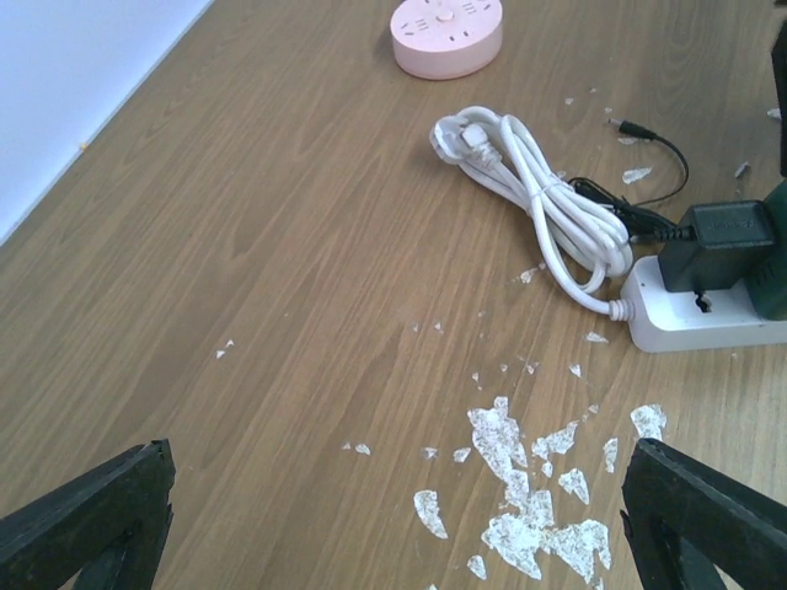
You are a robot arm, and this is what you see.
Question: Are my jaws positioned on the right of the black plug seen at (726, 235)? Reply YES or NO.
Answer: NO

Question: to avoid bumping into the strip seen at (689, 322), should the gripper go left or right?
Answer: Left

Question: Does a 7.5 cm forward stroke of the gripper carry the fingertips past the strip seen at (689, 322)? Reply YES or NO.
Answer: NO

